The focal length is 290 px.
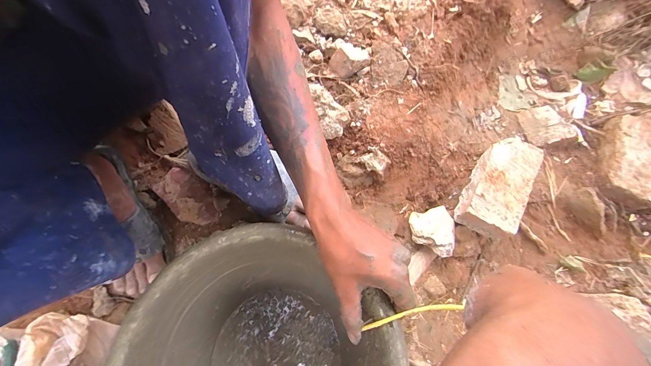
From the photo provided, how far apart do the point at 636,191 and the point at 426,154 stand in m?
0.33

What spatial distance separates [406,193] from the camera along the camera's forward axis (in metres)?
0.53

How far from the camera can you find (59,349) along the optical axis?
425 millimetres

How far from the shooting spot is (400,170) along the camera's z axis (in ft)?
1.70

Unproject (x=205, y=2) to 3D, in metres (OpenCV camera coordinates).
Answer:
(-0.067, -0.101, 0.162)

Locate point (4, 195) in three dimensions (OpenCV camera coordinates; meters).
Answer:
(-0.286, 0.011, 0.257)

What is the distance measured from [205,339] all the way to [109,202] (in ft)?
0.78

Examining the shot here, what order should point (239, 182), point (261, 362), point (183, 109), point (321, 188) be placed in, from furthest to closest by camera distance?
point (261, 362)
point (239, 182)
point (321, 188)
point (183, 109)

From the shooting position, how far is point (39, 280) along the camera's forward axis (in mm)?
247

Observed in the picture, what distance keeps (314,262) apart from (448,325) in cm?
28.2

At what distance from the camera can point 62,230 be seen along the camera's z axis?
30.6 centimetres

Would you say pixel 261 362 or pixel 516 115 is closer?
pixel 261 362

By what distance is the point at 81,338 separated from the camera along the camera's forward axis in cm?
43.7

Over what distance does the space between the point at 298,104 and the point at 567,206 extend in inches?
19.78

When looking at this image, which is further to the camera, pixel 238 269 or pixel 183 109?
pixel 238 269

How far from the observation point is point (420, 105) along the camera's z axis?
52.7cm

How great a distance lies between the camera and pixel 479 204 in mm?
451

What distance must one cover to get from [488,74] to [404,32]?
228mm

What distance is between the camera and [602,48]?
1.908 feet

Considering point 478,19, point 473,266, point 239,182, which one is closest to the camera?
point 239,182

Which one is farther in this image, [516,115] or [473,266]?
[516,115]

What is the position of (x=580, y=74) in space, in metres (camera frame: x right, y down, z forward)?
(0.530, -0.226, 0.600)

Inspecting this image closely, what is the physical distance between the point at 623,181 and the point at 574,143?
0.10 metres
